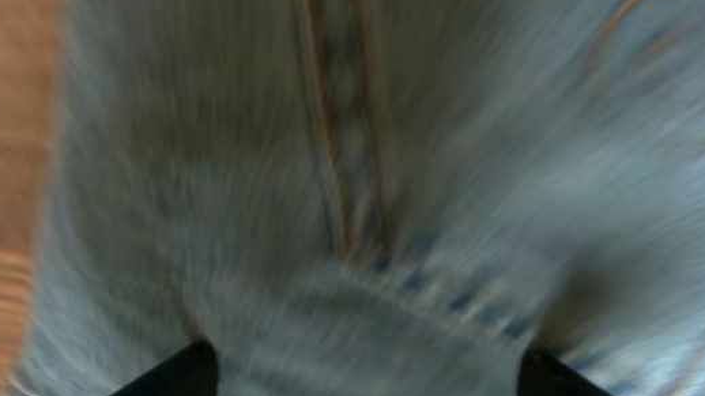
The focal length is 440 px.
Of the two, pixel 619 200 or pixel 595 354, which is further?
pixel 595 354

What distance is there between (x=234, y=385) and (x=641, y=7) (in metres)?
0.17

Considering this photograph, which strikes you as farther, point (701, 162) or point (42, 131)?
point (42, 131)

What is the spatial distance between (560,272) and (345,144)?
72mm

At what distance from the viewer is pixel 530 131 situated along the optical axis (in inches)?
4.24

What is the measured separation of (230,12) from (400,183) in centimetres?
5.8

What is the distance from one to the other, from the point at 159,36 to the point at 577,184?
0.364 ft

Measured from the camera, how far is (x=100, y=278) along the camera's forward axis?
149mm

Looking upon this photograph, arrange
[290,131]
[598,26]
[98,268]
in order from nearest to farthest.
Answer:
[598,26], [290,131], [98,268]

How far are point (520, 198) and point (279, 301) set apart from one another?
8.0cm

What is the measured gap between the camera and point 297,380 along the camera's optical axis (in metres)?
0.16

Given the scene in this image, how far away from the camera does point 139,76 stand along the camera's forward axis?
115 mm

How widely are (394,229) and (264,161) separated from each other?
4.0cm

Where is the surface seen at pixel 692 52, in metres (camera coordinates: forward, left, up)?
(0.094, -0.075, 0.032)

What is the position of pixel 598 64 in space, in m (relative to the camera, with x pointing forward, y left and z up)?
(0.098, -0.056, 0.030)

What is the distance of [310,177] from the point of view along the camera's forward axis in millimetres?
121

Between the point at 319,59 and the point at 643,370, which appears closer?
the point at 319,59

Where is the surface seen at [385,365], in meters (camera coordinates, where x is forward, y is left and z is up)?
(0.148, -0.011, -0.057)

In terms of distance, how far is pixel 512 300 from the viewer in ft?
0.43

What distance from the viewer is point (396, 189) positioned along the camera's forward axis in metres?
0.12

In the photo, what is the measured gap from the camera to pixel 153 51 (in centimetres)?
11.2

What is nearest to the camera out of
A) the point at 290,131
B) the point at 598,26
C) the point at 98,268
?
the point at 598,26

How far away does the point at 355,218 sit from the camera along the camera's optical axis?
12.4 cm
